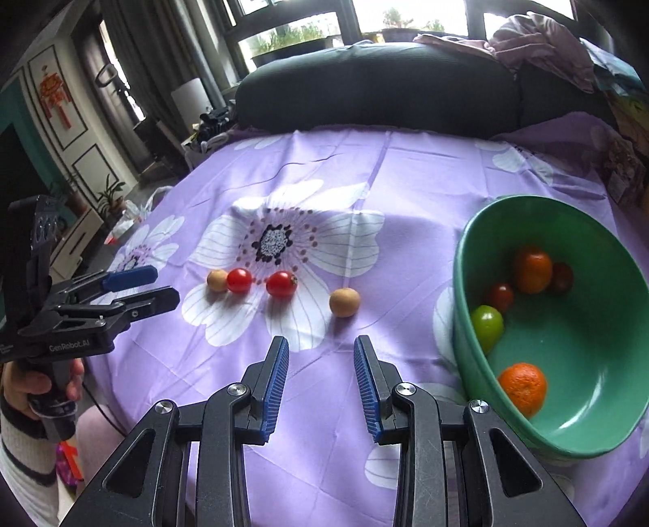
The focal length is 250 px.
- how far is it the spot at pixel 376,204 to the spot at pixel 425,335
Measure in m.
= 0.153
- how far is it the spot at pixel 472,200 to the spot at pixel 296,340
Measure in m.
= 0.255
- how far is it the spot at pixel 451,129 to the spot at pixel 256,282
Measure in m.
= 0.487
